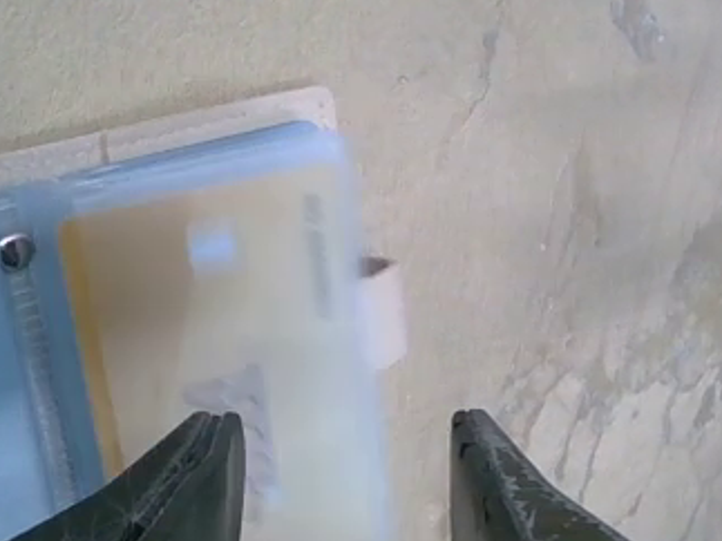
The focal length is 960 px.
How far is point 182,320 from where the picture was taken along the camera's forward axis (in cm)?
17.3

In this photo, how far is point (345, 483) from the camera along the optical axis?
210 millimetres

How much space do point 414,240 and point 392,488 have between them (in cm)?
6.5

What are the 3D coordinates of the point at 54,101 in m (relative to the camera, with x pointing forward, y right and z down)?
(0.167, -0.053, -0.029)

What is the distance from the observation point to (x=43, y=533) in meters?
0.10

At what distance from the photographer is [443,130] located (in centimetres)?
24.6

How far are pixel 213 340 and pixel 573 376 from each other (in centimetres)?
16.4

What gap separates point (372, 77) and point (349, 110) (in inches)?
0.42

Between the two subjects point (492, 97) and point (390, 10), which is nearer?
point (390, 10)

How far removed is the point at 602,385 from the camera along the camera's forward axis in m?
0.32

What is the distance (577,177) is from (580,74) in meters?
0.03

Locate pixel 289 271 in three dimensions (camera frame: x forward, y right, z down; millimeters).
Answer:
(186, -14, 0)

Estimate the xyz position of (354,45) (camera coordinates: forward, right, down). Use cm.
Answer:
(21.9, -0.1, -5.1)

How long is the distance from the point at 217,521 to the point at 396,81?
0.444ft

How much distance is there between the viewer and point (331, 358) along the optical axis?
198 millimetres

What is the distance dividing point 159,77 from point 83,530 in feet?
0.36

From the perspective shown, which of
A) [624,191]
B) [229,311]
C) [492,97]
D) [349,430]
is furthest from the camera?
[624,191]

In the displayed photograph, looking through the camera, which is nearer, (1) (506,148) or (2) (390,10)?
(2) (390,10)

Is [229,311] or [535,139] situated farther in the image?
[535,139]

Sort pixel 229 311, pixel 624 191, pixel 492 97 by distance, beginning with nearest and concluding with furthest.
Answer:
pixel 229 311
pixel 492 97
pixel 624 191

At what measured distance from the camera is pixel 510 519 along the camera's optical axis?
0.317ft

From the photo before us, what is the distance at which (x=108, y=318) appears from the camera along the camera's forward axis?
16.7 centimetres

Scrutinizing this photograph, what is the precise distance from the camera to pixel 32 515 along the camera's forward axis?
0.564 feet
